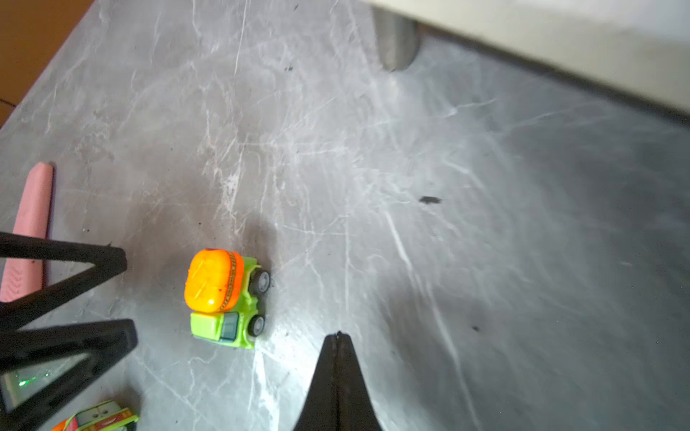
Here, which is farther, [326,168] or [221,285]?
[326,168]

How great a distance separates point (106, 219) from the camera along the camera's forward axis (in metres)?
0.21

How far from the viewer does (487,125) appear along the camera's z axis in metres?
0.13

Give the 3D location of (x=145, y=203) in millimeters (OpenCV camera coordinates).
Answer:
(-156, -4, 197)

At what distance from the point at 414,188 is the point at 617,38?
0.08 metres

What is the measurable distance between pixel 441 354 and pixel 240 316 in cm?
10.4

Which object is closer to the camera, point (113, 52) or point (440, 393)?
point (440, 393)

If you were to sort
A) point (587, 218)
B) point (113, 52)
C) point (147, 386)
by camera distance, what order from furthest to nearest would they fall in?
point (113, 52)
point (147, 386)
point (587, 218)

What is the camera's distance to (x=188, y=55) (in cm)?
22.1

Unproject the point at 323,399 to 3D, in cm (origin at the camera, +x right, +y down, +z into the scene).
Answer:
(-0.3, 4.7, 6.3)

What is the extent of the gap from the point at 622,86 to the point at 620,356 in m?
0.10

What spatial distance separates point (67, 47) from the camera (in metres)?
0.29

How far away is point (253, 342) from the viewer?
14.1 cm

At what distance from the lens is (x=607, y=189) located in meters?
0.11

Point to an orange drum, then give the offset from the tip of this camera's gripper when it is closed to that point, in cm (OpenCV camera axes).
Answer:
(223, 299), offset (-5.5, -0.9, 2.5)

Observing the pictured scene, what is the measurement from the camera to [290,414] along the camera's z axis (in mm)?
130

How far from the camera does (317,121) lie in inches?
6.49

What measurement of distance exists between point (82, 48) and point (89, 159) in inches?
6.08
